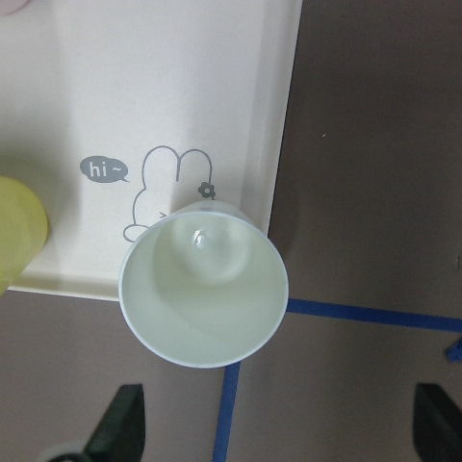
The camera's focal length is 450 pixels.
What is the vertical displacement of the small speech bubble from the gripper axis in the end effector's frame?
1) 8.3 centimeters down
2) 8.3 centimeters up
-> 2
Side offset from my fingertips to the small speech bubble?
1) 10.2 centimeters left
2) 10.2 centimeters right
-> 1
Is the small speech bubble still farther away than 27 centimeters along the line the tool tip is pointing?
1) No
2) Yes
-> 1
